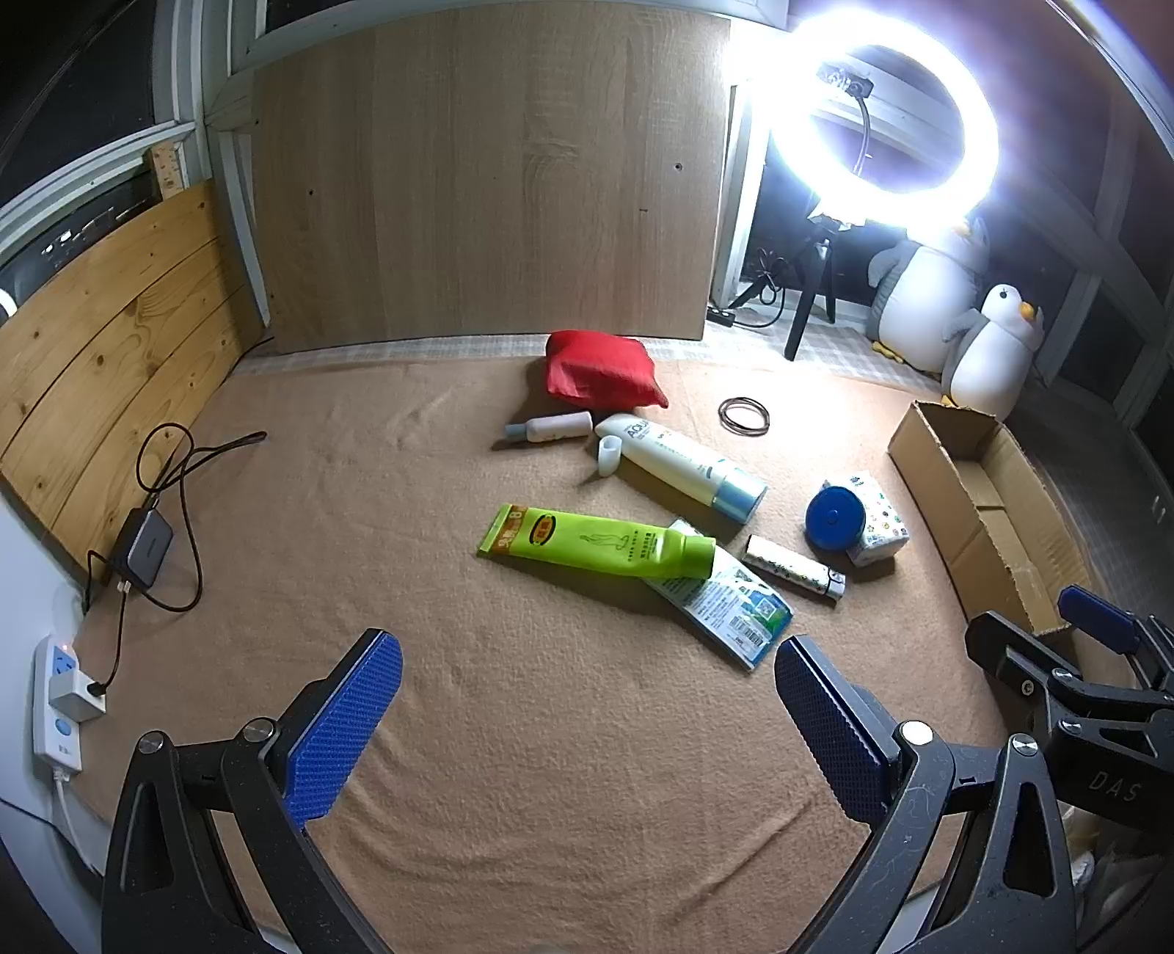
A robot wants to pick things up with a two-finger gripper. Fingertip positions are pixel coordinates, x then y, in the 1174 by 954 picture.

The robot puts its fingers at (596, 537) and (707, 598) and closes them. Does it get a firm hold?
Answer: No

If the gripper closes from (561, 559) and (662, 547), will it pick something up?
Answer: No

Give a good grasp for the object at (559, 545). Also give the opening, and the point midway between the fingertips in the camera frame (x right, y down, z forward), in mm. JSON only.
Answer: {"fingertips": [[602, 597], [621, 514]], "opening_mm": 70, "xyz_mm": [16, 36, 303]}

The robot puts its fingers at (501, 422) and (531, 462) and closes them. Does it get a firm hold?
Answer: Yes

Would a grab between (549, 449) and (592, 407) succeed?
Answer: No

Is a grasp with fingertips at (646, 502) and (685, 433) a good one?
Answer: Yes

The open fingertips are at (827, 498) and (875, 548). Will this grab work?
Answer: No

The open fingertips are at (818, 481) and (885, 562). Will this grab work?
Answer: Yes

